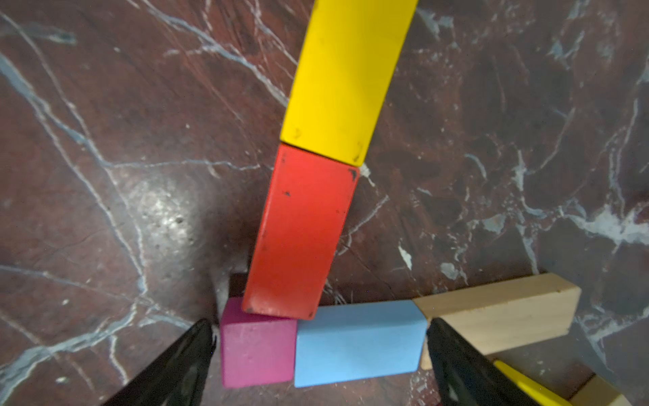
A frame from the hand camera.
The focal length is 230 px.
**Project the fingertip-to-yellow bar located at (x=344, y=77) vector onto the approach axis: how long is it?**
1.8 cm

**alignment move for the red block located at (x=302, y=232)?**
0.7 cm left and 4.1 cm up

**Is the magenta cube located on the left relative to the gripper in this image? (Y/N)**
Y

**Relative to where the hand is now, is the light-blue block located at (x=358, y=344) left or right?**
right

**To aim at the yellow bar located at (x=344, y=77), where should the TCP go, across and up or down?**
0.7 cm right and 8.8 cm up

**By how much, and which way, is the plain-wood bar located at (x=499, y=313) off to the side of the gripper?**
8.8 cm right

